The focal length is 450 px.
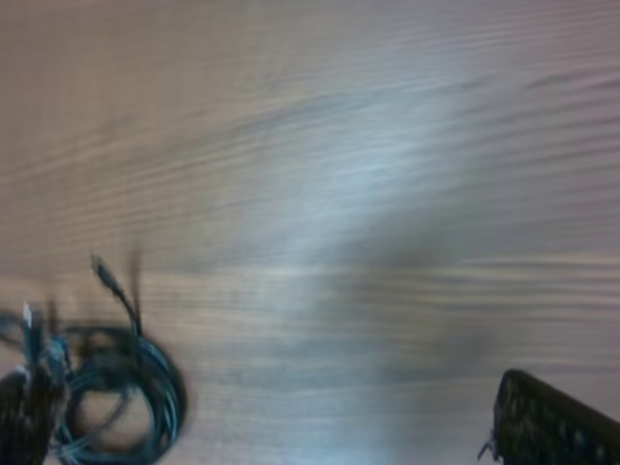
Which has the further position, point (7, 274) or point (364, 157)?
point (7, 274)

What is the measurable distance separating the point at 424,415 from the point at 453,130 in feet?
0.65

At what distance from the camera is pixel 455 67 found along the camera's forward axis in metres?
0.30

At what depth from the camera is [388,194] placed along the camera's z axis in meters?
0.31

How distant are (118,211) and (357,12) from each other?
234mm

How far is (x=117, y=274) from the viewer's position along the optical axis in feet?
1.14

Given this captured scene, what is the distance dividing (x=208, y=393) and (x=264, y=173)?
0.573 feet

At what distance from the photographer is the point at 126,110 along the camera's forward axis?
1.114 feet

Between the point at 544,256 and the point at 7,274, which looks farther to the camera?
the point at 7,274

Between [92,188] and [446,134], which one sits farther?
[92,188]

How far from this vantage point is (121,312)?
0.35m

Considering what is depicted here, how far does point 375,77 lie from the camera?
312mm

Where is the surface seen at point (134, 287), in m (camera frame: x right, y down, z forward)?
(-0.139, 0.044, 0.344)

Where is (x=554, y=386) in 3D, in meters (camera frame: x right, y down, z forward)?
(0.162, 0.102, 0.305)

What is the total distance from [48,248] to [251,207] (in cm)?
17.8

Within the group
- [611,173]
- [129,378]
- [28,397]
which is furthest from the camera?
[129,378]

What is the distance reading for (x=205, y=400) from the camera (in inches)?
13.38

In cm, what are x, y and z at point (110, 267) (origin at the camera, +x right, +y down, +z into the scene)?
(-16.1, 2.8, 34.7)

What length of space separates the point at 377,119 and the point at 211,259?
0.520 feet

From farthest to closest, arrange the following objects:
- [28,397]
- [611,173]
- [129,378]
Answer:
[129,378], [611,173], [28,397]

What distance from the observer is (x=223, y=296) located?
334mm

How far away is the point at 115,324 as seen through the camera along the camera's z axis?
1.142 feet

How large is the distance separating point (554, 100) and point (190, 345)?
0.31 metres
